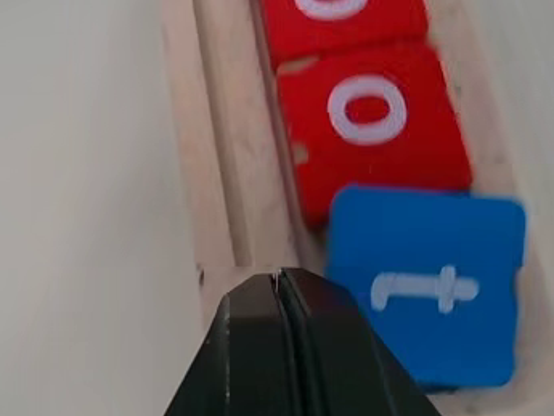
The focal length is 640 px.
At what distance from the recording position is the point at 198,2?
0.128 meters

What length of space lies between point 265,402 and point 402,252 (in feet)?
0.145

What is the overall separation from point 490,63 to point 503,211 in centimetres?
4.4

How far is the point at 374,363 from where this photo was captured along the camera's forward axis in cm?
6.9

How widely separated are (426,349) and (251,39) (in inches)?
2.63

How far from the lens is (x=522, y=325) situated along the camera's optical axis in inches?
4.53

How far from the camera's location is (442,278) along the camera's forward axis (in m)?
0.100

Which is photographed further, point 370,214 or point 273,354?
point 370,214

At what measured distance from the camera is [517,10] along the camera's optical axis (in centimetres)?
13.7

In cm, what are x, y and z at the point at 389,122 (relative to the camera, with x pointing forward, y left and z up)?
(11.2, -1.9, 1.5)

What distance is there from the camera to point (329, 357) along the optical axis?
6.8 centimetres

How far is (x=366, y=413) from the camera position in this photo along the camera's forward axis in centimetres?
6.2

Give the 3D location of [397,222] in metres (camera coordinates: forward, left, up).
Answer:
(0.102, -0.019, -0.002)

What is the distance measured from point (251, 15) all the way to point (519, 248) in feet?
0.219

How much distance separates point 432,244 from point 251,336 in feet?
0.134

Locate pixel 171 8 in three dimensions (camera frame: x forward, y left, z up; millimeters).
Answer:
(128, 21, 40)

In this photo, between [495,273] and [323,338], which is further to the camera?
[495,273]

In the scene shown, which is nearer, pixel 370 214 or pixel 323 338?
pixel 323 338

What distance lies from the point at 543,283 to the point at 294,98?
57 mm

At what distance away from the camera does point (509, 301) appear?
99 mm

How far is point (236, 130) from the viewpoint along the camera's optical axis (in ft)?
0.390
